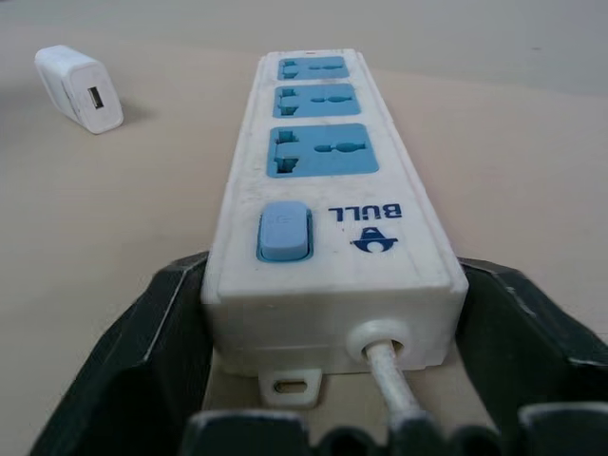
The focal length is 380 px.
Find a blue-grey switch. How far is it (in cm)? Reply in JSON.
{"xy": [283, 223], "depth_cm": 8.4}
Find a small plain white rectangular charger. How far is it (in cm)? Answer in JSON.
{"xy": [77, 80], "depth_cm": 19.1}
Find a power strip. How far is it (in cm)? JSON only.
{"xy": [332, 260], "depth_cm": 8.0}
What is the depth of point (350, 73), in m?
0.17
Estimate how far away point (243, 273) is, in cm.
7.8
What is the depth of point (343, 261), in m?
0.08
